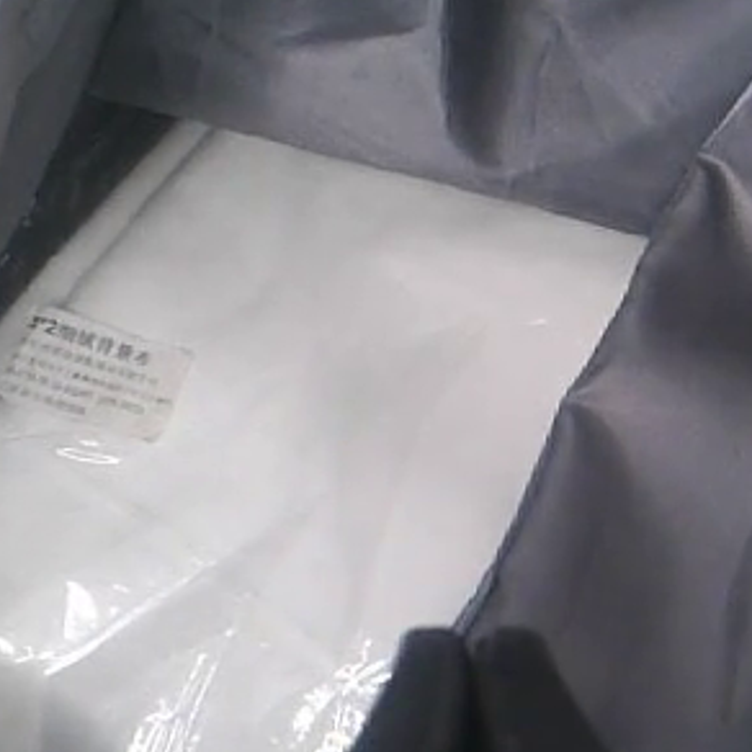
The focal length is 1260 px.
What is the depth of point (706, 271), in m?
0.323
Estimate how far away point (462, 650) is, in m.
0.110
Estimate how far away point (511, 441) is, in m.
0.340
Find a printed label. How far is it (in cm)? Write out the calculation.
Location: (81, 369)
Endpoints: (19, 350), (174, 400)
Apparent span = sqrt((174 - 19)**2 + (400 - 350)**2) = 163 px
Physical span ~ 4.7 cm
Distance from the camera = focal length * physical span / apparent span = 1260 * 4.7 / 163 = 36.3 cm
